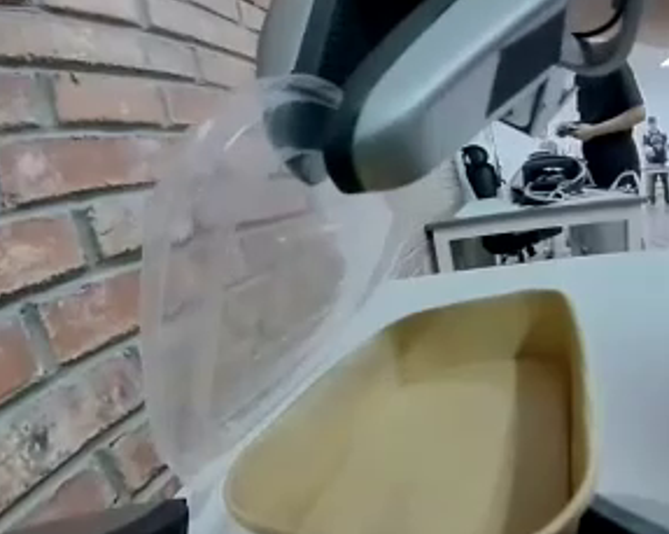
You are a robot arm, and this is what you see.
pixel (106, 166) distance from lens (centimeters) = 29
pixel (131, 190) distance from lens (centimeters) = 31
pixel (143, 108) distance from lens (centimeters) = 33
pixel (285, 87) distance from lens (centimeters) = 11
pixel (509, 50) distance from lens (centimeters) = 9
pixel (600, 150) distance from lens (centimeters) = 159
